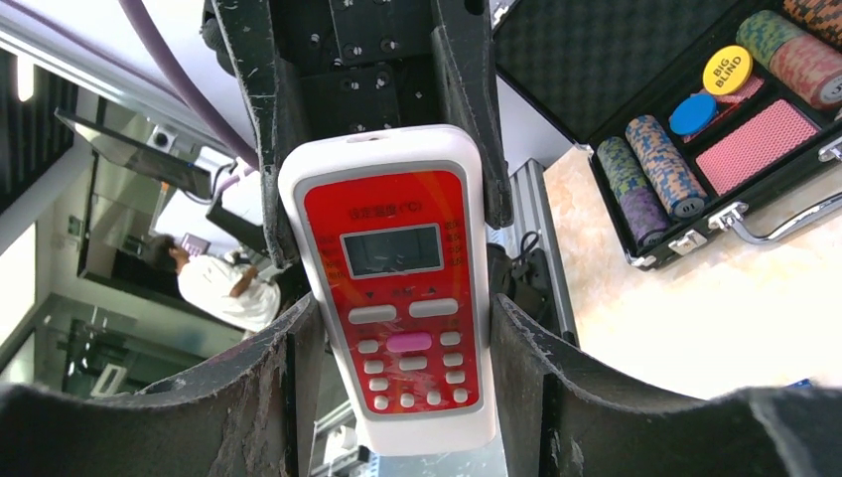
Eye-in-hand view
**Question:** Work out how far the gripper fingertips are from the remote control at (x=381, y=189). Tell me briefly.
**Answer:** Estimated at 2.0 inches.

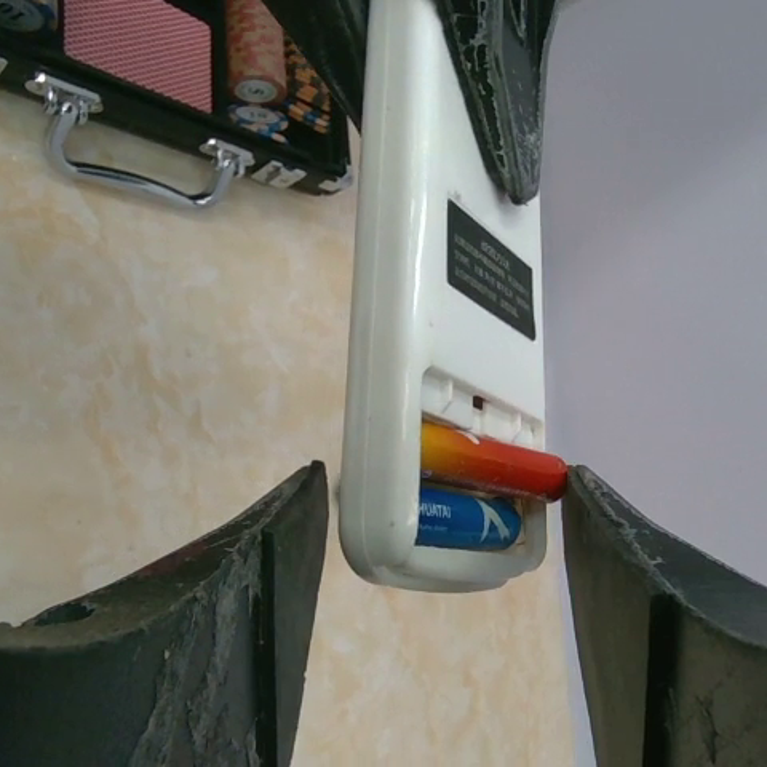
**Question:** Work out how far the gripper fingertips are from the blue battery at (x=472, y=523). Tell me briefly.
**Answer:** Estimated at 1.0 inches.

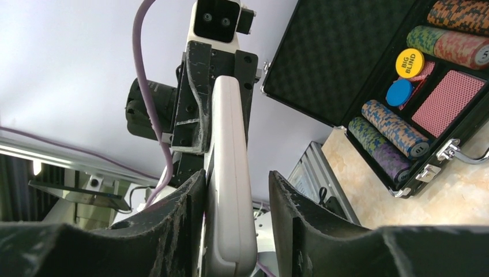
**Question:** Work out how far the gripper fingertips are from the yellow chip at (x=410, y=63). Tell me briefly.
**Answer:** Estimated at 17.2 inches.

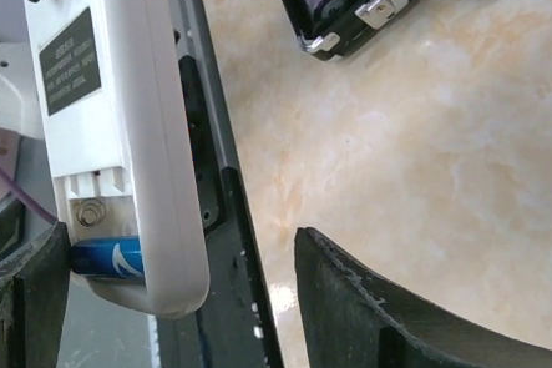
**Question:** Work out how far the gripper fingertips are from the blue battery at (x=106, y=257). Tell me briefly.
**Answer:** Estimated at 1.1 inches.

